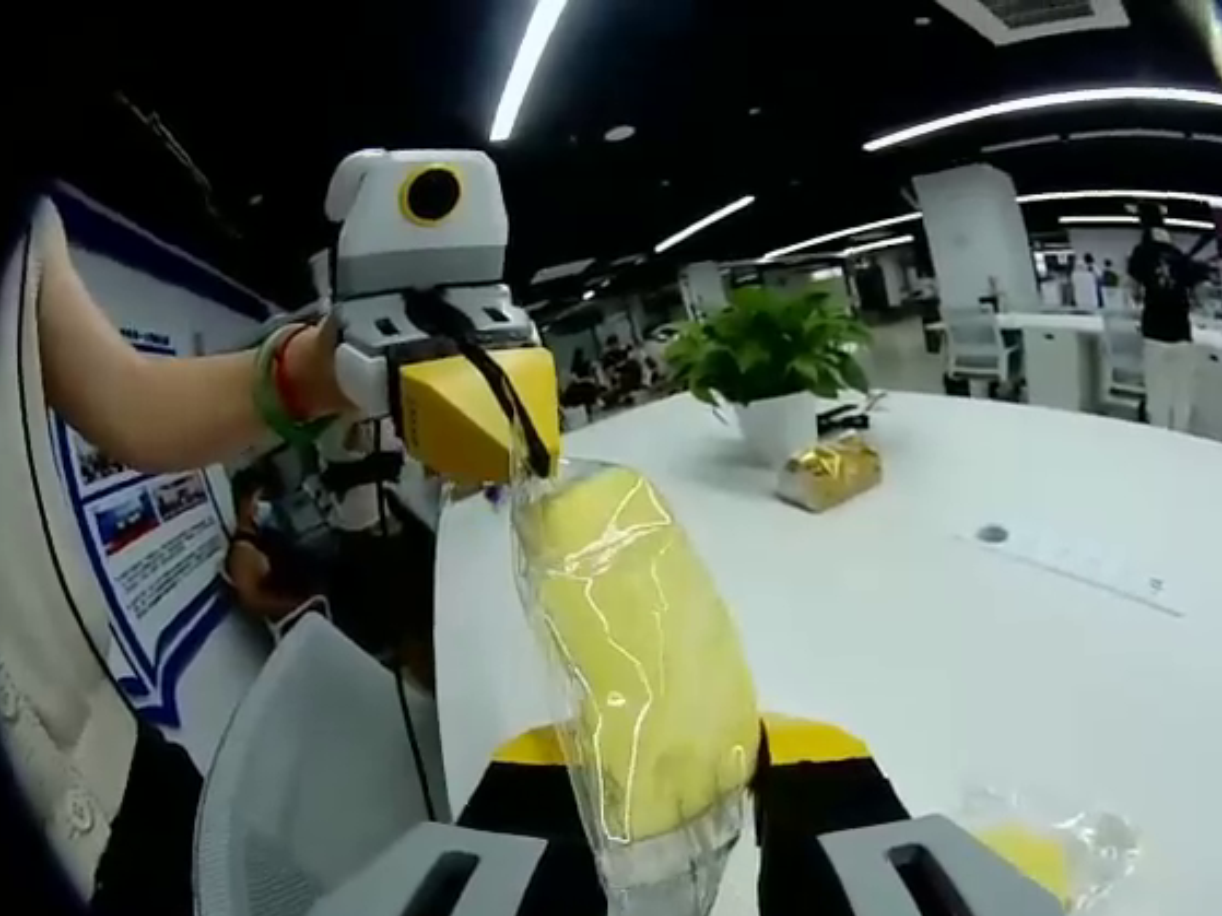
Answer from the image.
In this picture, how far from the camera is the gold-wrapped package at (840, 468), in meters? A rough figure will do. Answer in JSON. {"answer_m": 0.60}
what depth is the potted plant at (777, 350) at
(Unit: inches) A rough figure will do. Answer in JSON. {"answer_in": 28}
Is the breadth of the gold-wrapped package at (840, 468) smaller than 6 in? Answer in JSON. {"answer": true}
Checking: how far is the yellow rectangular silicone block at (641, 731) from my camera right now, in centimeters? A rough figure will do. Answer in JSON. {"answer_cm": 8}
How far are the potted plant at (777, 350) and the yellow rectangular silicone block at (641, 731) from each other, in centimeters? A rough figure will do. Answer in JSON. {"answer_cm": 72}
